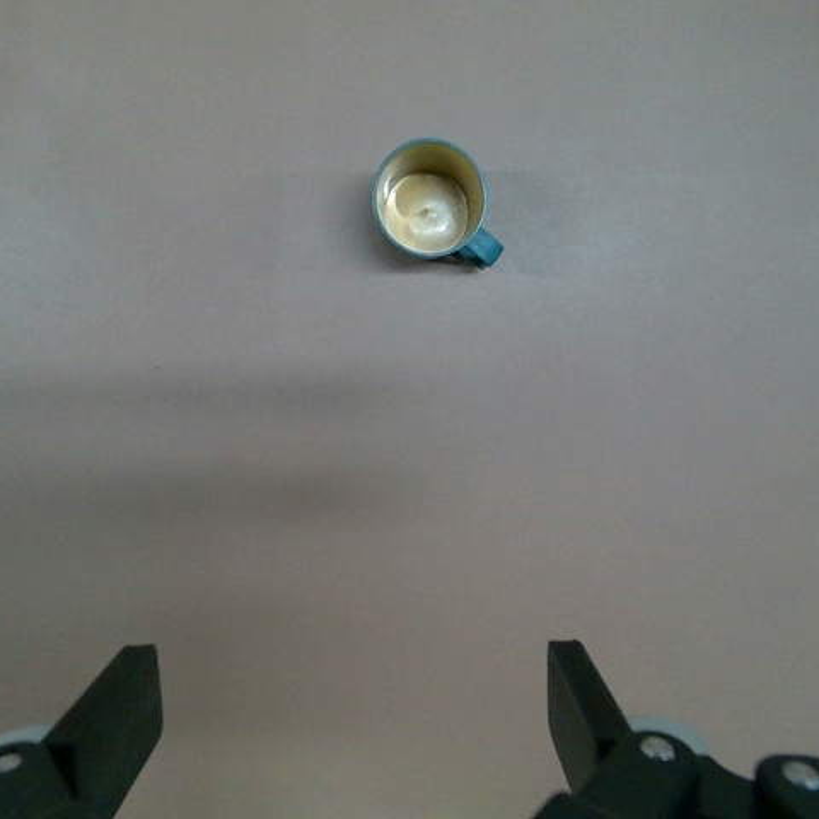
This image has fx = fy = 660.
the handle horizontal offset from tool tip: right: 7.5 centimeters
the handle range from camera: 48.9 centimeters
